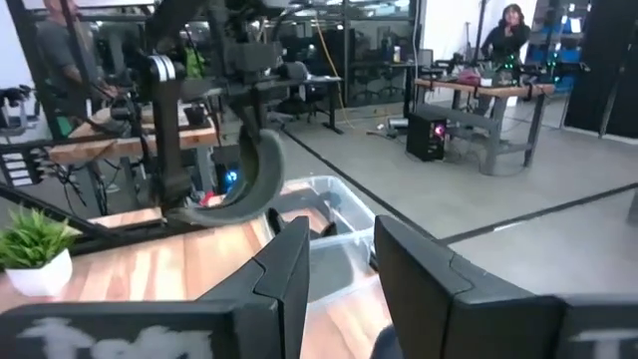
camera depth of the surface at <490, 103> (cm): 331
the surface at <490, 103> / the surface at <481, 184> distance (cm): 90
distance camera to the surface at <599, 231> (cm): 226
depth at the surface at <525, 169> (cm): 337
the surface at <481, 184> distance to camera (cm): 305
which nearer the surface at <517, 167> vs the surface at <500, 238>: surface at <500, 238>
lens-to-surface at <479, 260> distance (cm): 201
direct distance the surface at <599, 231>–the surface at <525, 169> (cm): 123
